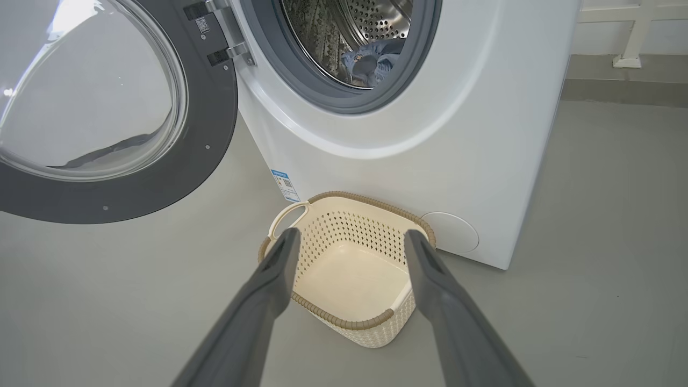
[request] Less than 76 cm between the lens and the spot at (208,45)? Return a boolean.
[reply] true
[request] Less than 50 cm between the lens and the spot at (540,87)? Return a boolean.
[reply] true
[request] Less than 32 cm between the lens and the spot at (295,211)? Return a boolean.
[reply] false
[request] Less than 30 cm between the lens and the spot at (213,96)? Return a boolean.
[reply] false
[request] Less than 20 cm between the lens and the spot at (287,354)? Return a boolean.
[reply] false
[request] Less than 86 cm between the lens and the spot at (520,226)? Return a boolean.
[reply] true
